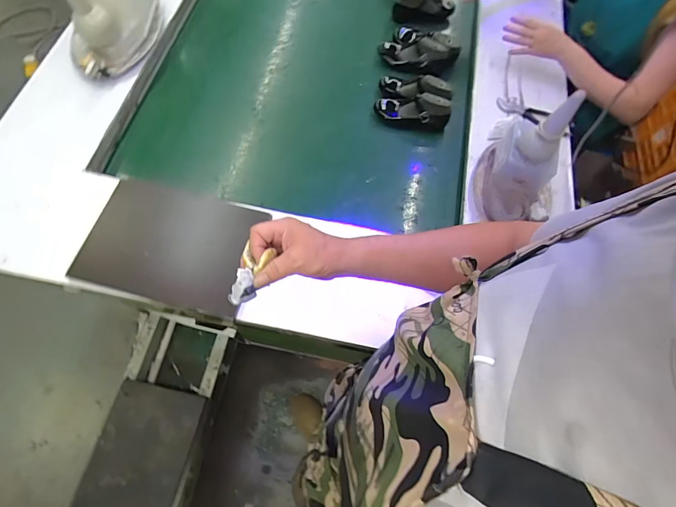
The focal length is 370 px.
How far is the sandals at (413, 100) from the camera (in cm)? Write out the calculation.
Opposite edges: (374, 104), (451, 104)
Actual size ≈ 19.6 cm
Size in the image = 451 - 374 = 77 px
Depth = focal length × actual size / size in the image = 370 × 19.6 / 77 = 94.2 cm
